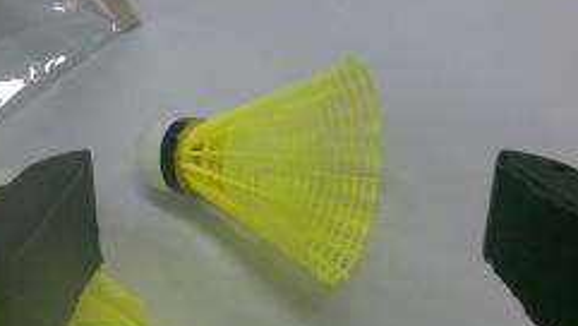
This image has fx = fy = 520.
The point at (279,8) closer than 50 cm to the lens? Answer yes or no.

yes

which one closer to camera, the point at (142,238) or the point at (576,296)?

the point at (576,296)

Camera distance of the point at (339,216)?

17.7 cm

Range to the point at (104,269)?

17.2 cm

Range to the point at (447,269)?

17.1 cm

depth from camera for the point at (176,312)

16.4 cm

distance from the point at (447,269) to the point at (279,8)?

14.4 cm

